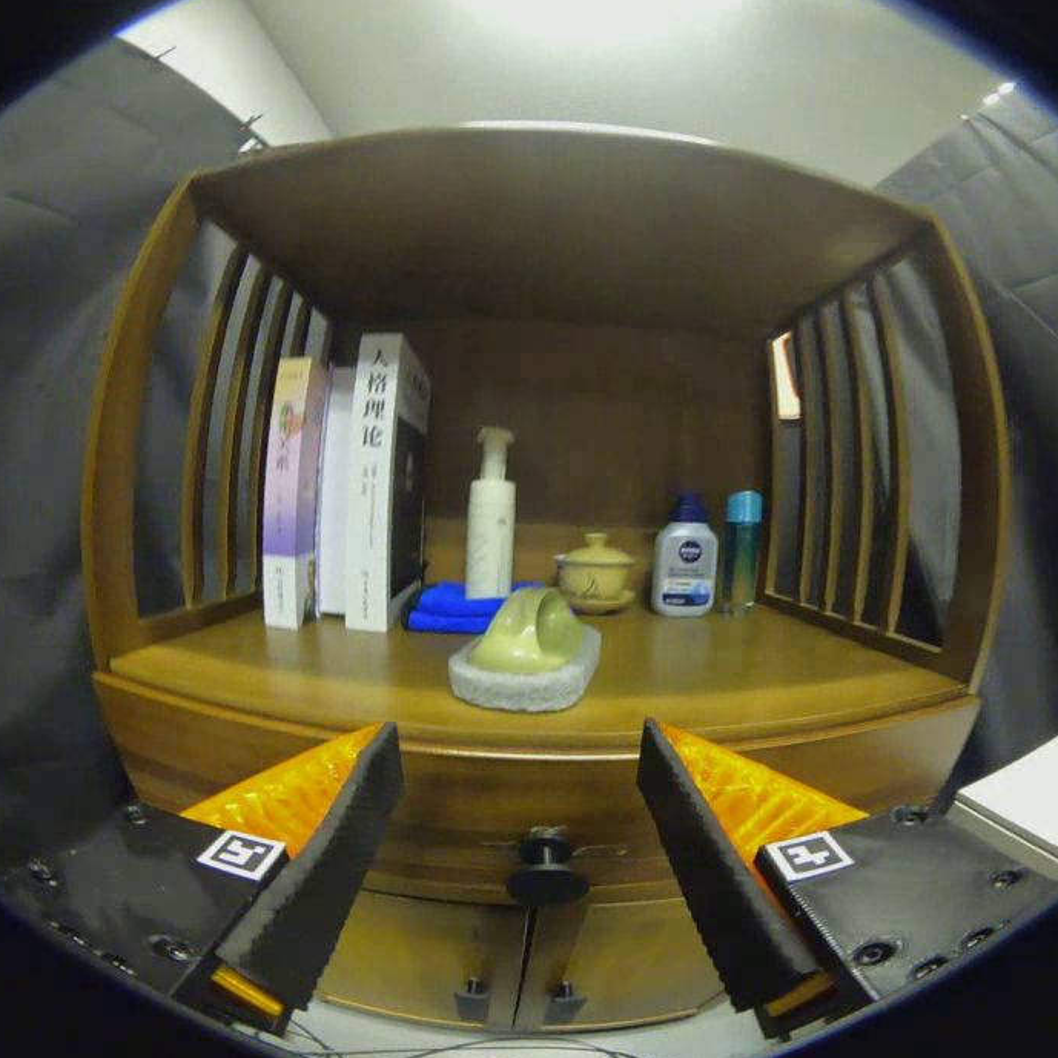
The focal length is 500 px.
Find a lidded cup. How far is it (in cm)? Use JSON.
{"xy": [598, 570], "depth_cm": 46.1}
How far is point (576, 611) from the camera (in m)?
0.470
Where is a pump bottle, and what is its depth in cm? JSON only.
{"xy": [492, 518], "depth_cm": 44.9}
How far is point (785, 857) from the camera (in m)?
0.062
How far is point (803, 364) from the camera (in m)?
0.438
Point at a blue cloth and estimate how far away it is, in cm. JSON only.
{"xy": [450, 605], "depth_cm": 39.1}
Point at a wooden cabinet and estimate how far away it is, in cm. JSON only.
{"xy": [536, 421], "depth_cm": 55.1}
